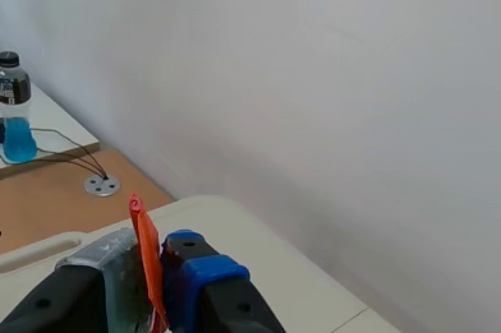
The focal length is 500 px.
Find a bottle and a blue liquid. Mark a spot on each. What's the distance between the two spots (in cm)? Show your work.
Bottle: at (13, 86), depth ≈ 96.6 cm
Blue liquid: at (18, 143), depth ≈ 106.6 cm
Difference across the image ≈ 9.7 cm
Depth difference = 106.6 − 96.6 = 10.0 cm
Total distance = √(difference across the image² + depth difference²) = √(9.7² + 10.0²) = 13.9 cm
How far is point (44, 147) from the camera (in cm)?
112.4
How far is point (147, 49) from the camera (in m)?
0.937
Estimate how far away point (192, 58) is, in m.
0.852
